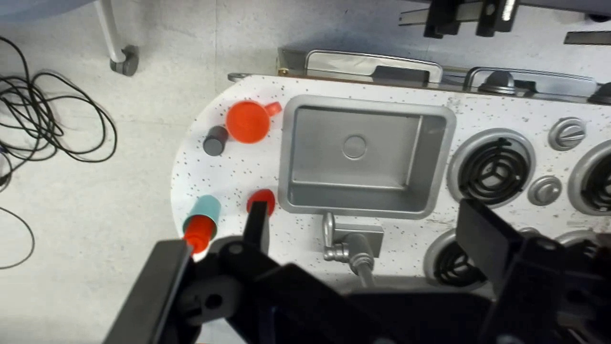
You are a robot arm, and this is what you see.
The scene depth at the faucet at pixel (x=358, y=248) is 516 millimetres.
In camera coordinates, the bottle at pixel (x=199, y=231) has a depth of 459 millimetres.
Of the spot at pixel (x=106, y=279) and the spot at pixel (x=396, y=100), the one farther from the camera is the spot at pixel (x=106, y=279).
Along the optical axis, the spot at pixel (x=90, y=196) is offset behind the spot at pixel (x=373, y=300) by 1008 millimetres.
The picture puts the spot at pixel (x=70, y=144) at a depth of 1034 millimetres.
